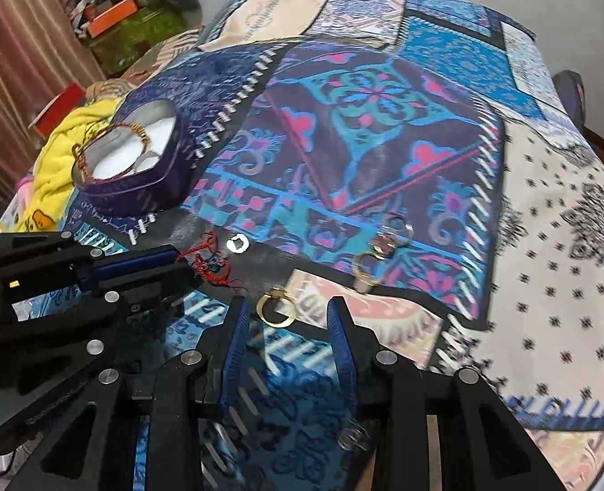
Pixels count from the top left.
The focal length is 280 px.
1. please estimate depth for pixel (496, 137)
Measure in meters. Number only.
0.155
2. please estimate depth for pixel (155, 299)
Measure in meters. Number only.
0.113
3. please estimate depth for pixel (441, 89)
Measure in meters. Number only.
0.187
4. please estimate depth for pixel (522, 248)
Measure in meters. Number only.
0.135
5. please estimate depth for pixel (348, 418)
Measure in meters. Number only.
0.105
